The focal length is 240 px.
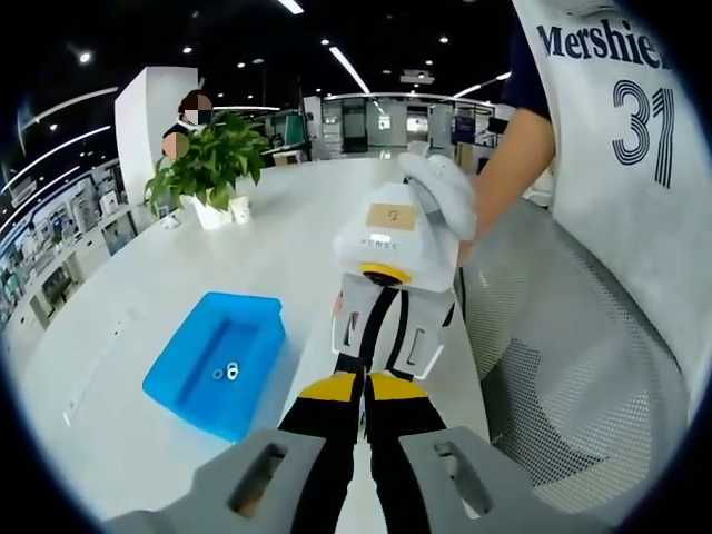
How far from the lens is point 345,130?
516.5cm

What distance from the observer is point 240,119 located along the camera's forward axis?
50.6 centimetres

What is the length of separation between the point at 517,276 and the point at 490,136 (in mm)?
5454

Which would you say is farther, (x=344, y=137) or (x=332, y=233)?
(x=344, y=137)

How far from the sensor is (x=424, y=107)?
15.223 feet

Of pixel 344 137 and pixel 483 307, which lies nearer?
pixel 483 307

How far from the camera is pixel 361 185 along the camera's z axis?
91.2 centimetres

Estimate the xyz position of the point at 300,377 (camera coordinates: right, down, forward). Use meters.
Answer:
(-0.064, 0.116, 0.229)

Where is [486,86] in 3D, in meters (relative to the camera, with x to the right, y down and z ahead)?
(2.947, -4.293, 3.643)

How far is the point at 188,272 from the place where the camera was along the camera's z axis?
1.372 feet

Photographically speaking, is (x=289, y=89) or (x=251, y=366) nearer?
(x=251, y=366)

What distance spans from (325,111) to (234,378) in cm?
626.5

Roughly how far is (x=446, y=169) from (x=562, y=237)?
21.2 centimetres

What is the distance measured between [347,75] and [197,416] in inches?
226.49

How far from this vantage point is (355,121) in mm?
5033

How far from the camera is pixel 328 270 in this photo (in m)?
0.40

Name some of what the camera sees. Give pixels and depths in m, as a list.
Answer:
- potted plant (210, 167): 0.434 m

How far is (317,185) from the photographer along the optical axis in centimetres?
95.8
